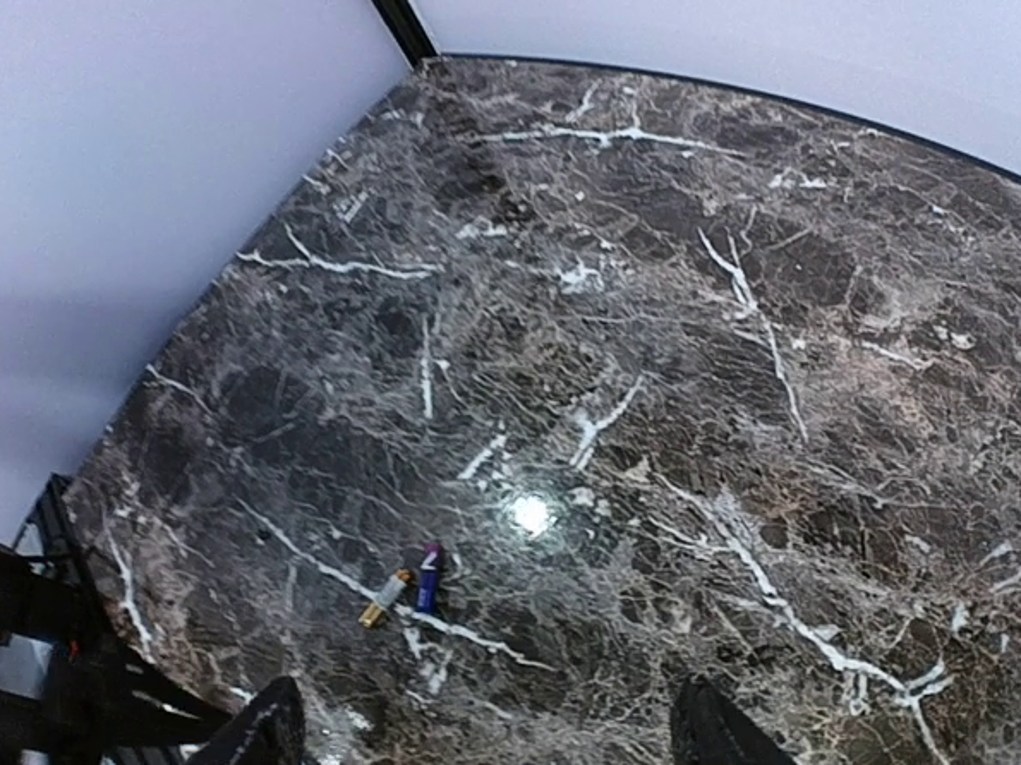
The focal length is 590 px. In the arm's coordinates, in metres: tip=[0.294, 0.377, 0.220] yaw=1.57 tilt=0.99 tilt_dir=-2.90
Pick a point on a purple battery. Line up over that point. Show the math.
Purple battery: at (434, 554)
Going straight down, the gripper lands at: (635, 699)
Error right in the image: about -0.111 m
Error up in the image: about 0.090 m
Image right, in the arm's axes = (cos(yaw), sin(yaw)) = (cos(1.57), sin(1.57)) = (0.001, 1.000)
Image up, in the arm's axes = (-sin(yaw), cos(yaw)) = (-1.000, 0.001)
Move = error right * image right + error up * image up = -0.111 * (0.001, 1.000) + 0.090 * (-1.000, 0.001) = (-0.090, -0.111) m
Goal = tip + move = (0.294, 0.377) + (-0.090, -0.111) = (0.204, 0.266) m
Distance to move = sqrt((-0.090)^2 + (-0.111)^2) = 0.143 m
Already lined up (within 0.02 m)? 0.143 >= 0.02, so no
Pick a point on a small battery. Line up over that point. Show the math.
Small battery: at (404, 577)
Going straight down, the gripper lands at: (635, 699)
Error right in the image: about -0.132 m
Error up in the image: about 0.078 m
Image right, in the arm's axes = (cos(yaw), sin(yaw)) = (cos(1.57), sin(1.57)) = (0.001, 1.000)
Image up, in the arm's axes = (-sin(yaw), cos(yaw)) = (-1.000, 0.001)
Move = error right * image right + error up * image up = -0.132 * (0.001, 1.000) + 0.078 * (-1.000, 0.001) = (-0.078, -0.132) m
Goal = tip + move = (0.294, 0.377) + (-0.078, -0.132) = (0.216, 0.245) m
Distance to move = sqrt((-0.078)^2 + (-0.132)^2) = 0.153 m
Already lined up (within 0.02 m)? 0.153 >= 0.02, so no
